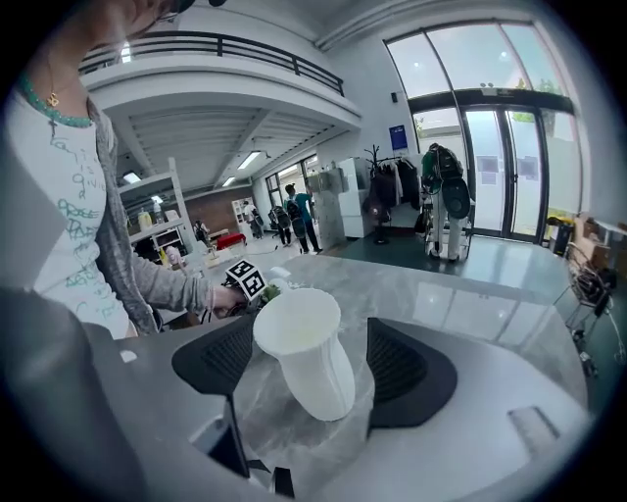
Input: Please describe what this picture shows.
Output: A wide-angle view shows a white vase between two dark gripper fingers on a grey table, with a person standing at the left and a large room with glass doors and other people in the background.
Input: How far does pixel (351, 300) lie from the point of view of this shot? (Unit: feet)
Output: Estimated at 1.5 feet.
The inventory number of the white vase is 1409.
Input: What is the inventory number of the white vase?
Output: The inventory number of the white vase is 1409.
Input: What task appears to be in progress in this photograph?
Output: A gripper appears to be positioned to grasp or handle a white vase on a table.
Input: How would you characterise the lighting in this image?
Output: Bright daylight with ceiling lights
